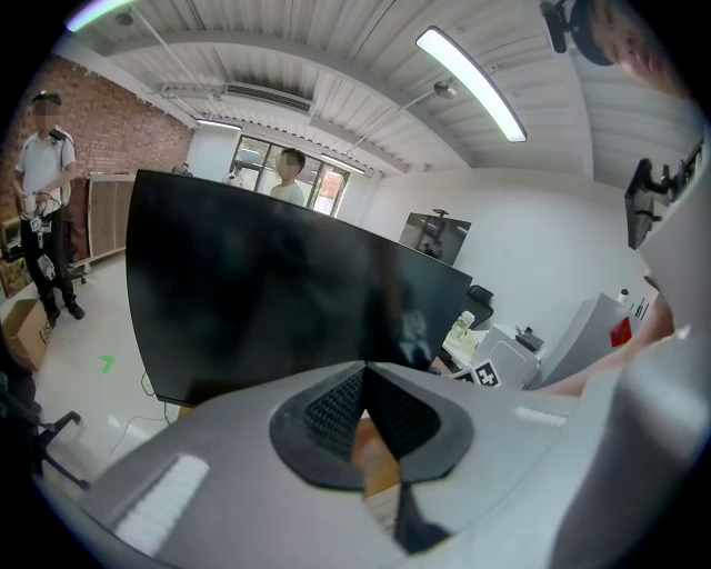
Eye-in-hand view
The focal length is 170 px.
What's the distance to the screen located at <279, 290> from the camera position in centimeters?

roughly 20.8 cm

Okay, the spot at <478, 261> versus the spot at <322, 330>: which one's closer to the camera?

the spot at <322, 330>

In this picture, how far from the camera is the spot at <307, 319> in centimeters?

roughly 23.5 cm

